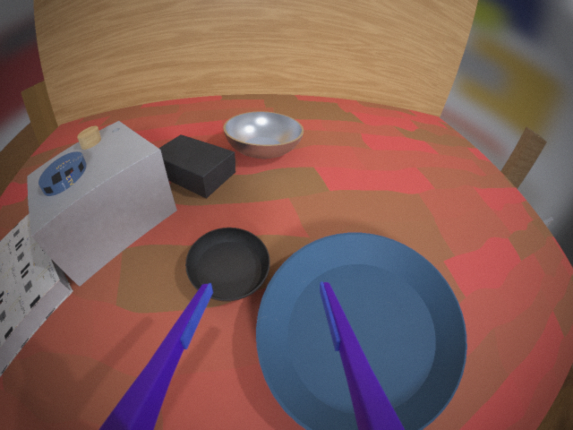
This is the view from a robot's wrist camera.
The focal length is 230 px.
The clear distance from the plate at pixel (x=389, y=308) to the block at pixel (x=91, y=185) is 5.3 inches.
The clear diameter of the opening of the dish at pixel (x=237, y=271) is 2.7 inches.
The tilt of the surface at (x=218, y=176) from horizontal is 90°.
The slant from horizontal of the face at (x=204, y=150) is 0°.
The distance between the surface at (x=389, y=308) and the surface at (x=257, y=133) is 12.2 inches.
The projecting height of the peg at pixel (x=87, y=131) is 0.6 inches.
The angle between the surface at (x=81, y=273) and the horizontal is 90°.
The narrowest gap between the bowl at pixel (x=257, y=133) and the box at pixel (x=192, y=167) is 0.6 inches.
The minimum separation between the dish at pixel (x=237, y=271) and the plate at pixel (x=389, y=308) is 0.3 inches.
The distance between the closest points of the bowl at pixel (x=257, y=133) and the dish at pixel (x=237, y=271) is 4.5 inches.
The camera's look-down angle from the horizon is 46°.
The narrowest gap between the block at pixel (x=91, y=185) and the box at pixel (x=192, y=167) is 0.7 inches.
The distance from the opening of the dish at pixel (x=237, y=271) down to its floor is 0.5 inches.
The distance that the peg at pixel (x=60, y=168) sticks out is 0.4 inches.
